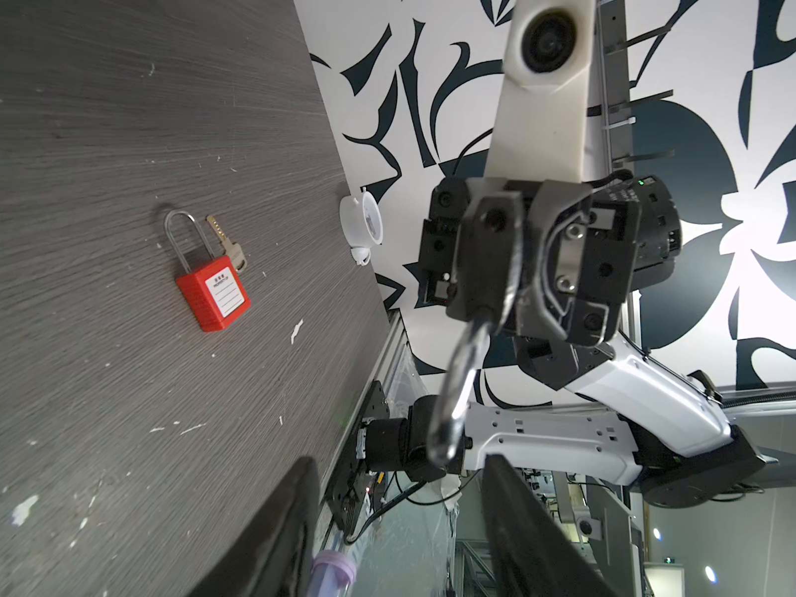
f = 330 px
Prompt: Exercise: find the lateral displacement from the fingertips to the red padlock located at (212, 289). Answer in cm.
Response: left by 13.8

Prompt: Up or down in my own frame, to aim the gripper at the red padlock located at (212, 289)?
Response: down

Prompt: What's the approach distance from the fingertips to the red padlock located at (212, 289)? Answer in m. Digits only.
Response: 0.165

